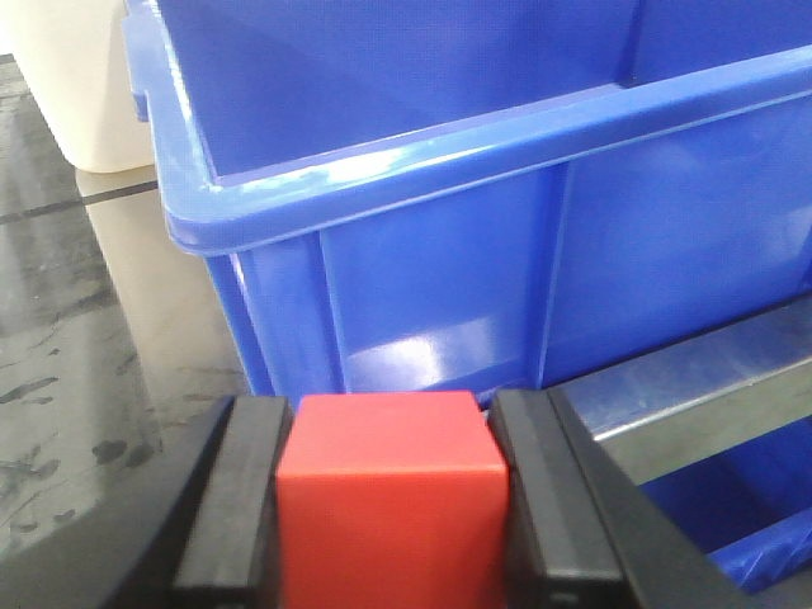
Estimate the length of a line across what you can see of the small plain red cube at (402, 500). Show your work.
Physical size ≈ 3.2 cm
Edges: (278, 500), (506, 500)
Size in the image = 506 − 278 = 228 px
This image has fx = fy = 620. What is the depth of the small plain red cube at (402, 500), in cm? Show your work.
Distance = focal length × physical size / size in the image = 620 × 3.2 / 228 = 8.7 cm
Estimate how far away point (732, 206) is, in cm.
30.2
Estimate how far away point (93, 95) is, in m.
0.509
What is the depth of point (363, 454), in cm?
9.2
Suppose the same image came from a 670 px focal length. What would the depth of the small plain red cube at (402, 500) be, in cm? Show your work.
Distance = focal length × physical size / size in the image = 670 × 3.2 / 228 = 9.4 cm
